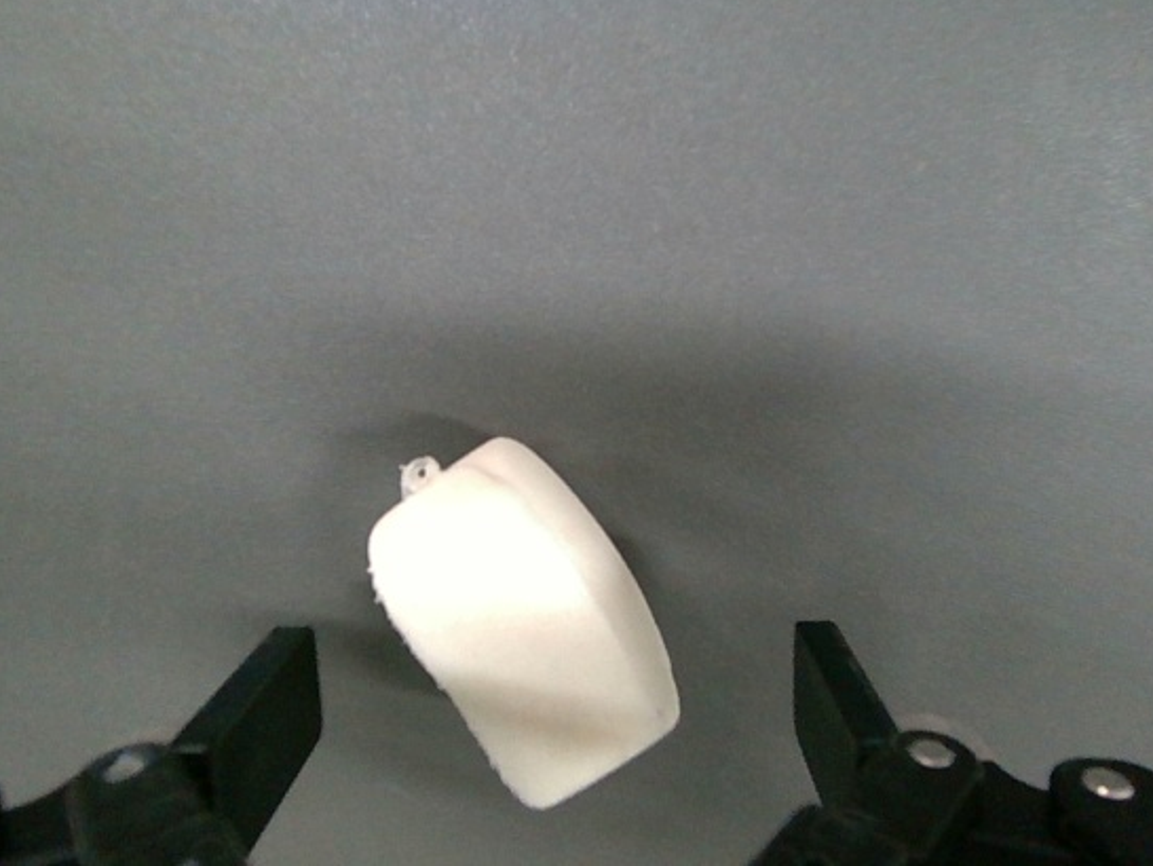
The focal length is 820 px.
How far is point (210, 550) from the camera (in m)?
0.177
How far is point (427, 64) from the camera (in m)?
0.158
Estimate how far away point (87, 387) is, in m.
0.168
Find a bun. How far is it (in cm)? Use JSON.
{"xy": [524, 647], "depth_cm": 13.3}
